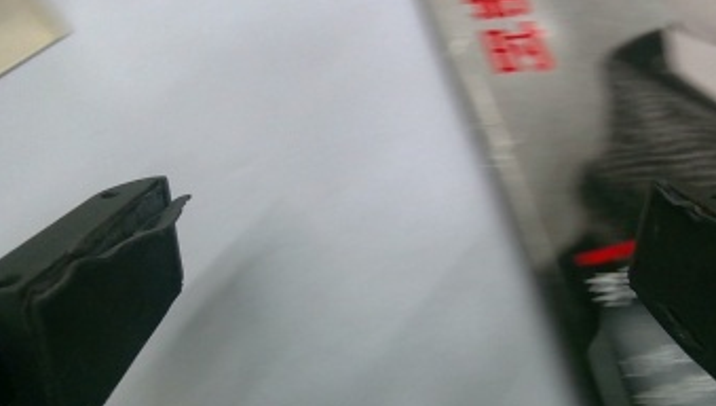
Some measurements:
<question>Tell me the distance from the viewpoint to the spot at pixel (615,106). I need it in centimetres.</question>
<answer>Depth: 12.3 centimetres.</answer>
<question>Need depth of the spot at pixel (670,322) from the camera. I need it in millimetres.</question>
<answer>Looks like 76 millimetres.</answer>
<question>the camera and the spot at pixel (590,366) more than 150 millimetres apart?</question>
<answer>No.</answer>
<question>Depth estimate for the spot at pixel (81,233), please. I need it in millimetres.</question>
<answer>Roughly 67 millimetres.</answer>
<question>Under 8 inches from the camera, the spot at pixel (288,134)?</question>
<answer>Yes.</answer>
